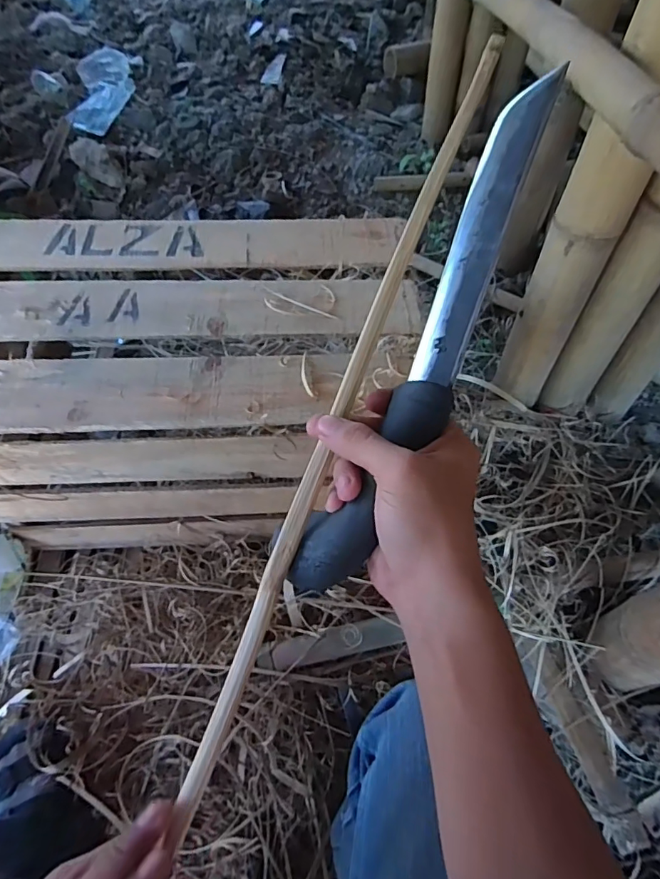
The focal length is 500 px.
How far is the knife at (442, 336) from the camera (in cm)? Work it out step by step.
Edges: (566, 69), (322, 592)
True size across the line of sight ≈ 36.8 cm
Size in the image = √((566 − 322)² + (592 − 69)²) = 577 px
Depth = focal length × true size / size in the image = 500 × 36.8 / 577 = 31.9 cm
